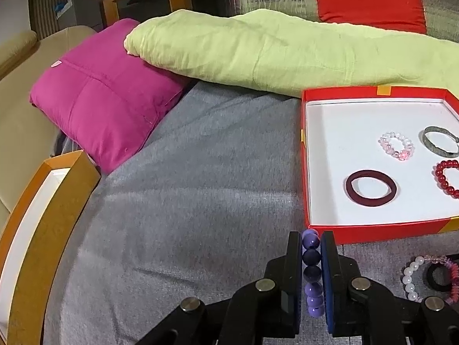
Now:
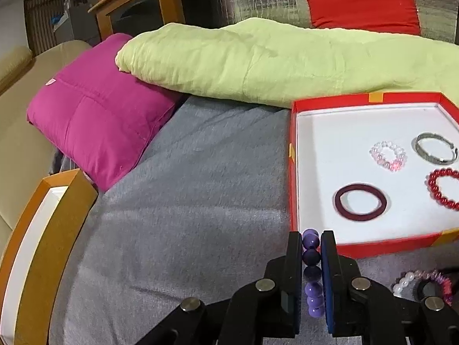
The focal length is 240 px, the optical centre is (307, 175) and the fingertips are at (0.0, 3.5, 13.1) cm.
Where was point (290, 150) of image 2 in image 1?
[302, 135]
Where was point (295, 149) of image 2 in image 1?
[305, 135]
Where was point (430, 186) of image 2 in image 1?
[437, 176]
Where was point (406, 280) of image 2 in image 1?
[416, 264]
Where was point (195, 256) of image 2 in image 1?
[203, 237]
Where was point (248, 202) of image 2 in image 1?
[258, 185]
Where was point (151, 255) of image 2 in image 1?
[156, 237]
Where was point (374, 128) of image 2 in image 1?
[383, 119]
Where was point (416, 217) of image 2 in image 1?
[424, 205]
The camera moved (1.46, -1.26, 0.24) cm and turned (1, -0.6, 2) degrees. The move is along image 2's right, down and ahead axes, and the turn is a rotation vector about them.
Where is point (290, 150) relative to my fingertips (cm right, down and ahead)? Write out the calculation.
Match in image 1: (302, 135)
Lens distortion: small
Without the rotation = (302, 135) rotated by (-1, 0.6, -2) degrees = (303, 139)
Parallax in x = 303 - 290 = 13 px
Pixels from centre = 303 - 307 = -4 px
Depth = (focal length · move right - pixels from centre · move ahead) / parallax = (240 · 1.46 - (-4) · 0.24) / 13 = (350.4 - (-0.96)) / 13 = 351.36 / 13 = 27.0 cm
Right of the camera = (x - centre x) · depth / focal length = (290 - 307) · 27.0 / 240 = -1.9 cm
Down from the camera = (y - centre y) · depth / focal length = (150 - 175) · 27.0 / 240 = -2.8 cm
From the fingertips = (right, down, depth) - fingertips = (-1.9, -2.8, 27.0) - (0.0, 3.5, 13.1) = (-1.9, -6.3, 13.9) cm
Is that point where the fingertips would close? no
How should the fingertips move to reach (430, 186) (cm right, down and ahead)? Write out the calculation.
Match in image 1: (437, 176)
Lens distortion: too large to triangulate
Depth ≈ 24.1 cm
Right of the camera ≈ 13.7 cm
Down from the camera ≈ 1.2 cm
From the fingertips = (right, down, depth) - fingertips = (13.7, 1.2, 24.1) - (0.0, 3.5, 13.1) = (13.7, -2.3, 11.0) cm
Is that point where the fingertips would close? no
